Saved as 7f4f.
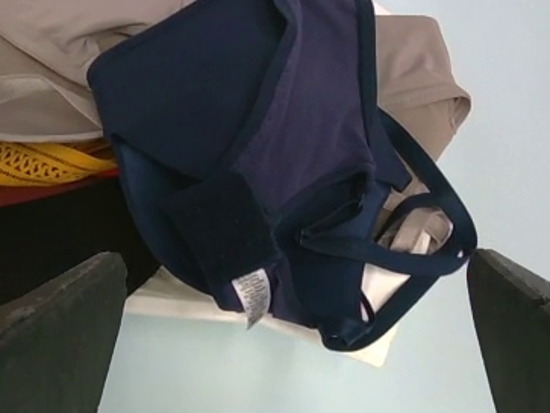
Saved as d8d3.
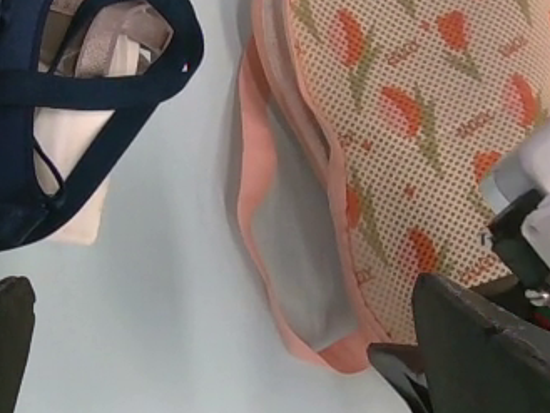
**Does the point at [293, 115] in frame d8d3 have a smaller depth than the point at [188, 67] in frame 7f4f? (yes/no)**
no

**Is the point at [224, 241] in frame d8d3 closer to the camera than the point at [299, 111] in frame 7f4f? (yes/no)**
no

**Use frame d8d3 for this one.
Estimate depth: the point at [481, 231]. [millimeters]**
376mm

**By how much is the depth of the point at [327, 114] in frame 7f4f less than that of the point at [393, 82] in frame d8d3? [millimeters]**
93mm

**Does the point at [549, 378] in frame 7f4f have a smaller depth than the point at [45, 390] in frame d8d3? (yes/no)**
yes

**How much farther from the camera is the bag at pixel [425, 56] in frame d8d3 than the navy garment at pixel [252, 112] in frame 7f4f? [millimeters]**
118mm

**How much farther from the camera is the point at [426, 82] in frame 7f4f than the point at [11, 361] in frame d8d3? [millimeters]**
217mm

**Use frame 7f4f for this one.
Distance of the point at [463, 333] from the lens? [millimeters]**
403mm

